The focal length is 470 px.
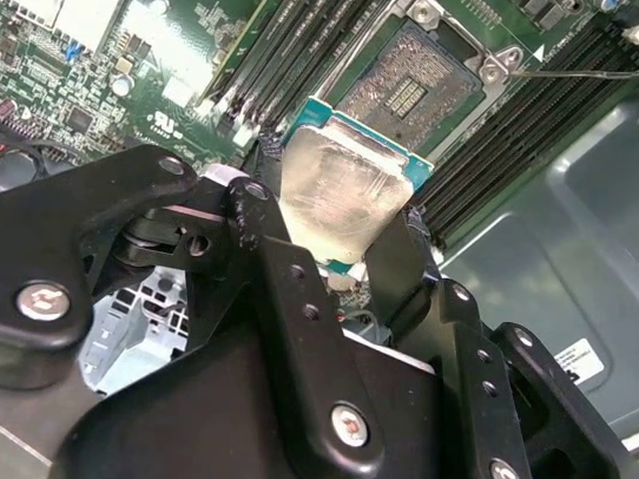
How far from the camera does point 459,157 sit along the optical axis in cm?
25.9

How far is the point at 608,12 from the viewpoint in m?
0.211

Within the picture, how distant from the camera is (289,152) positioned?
13.7 cm

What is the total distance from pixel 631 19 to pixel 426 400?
0.206 metres

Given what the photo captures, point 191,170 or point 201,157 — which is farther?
point 201,157

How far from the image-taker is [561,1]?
8.35 inches

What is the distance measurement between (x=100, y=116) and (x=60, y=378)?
0.712 feet

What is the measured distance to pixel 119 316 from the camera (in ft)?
0.949

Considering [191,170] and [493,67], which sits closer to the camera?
[191,170]

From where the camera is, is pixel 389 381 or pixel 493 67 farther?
pixel 493 67

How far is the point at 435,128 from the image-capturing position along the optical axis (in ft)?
0.810

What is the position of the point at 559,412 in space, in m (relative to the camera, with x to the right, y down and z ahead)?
(0.049, 0.035, 0.098)

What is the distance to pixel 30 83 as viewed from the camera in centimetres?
23.2

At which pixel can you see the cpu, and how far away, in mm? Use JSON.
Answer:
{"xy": [344, 194], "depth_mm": 145}

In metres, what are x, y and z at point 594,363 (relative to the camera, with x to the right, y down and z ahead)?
(0.110, 0.049, 0.190)

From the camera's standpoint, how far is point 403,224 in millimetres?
146

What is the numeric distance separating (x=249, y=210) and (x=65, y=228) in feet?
0.133

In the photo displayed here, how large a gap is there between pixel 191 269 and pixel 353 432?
0.058 m
